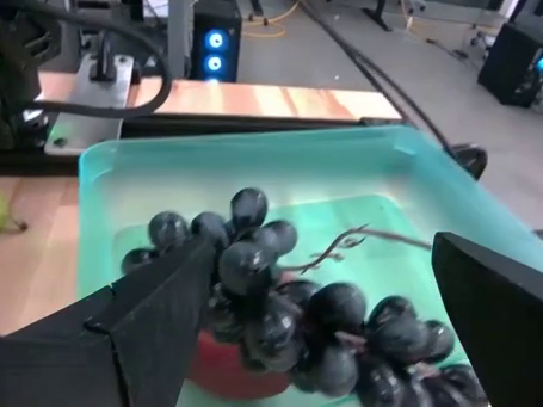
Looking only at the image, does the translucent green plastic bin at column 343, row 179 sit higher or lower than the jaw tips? In the image, the translucent green plastic bin at column 343, row 179 appears higher than the jaw tips.
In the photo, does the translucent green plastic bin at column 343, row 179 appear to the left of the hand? No.
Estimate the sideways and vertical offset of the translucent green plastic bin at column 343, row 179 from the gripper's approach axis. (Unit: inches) Aligning the claw with the translucent green plastic bin at column 343, row 179 in the gripper frame takes 1.2 in right and 2.2 in down.
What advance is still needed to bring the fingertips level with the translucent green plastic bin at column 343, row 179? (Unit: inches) In the gripper's forward direction, the gap from the tips to the translucent green plastic bin at column 343, row 179 measures 8.9 in.
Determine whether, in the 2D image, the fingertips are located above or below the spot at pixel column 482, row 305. The fingertips appear above the spot at pixel column 482, row 305 in the 2D image.
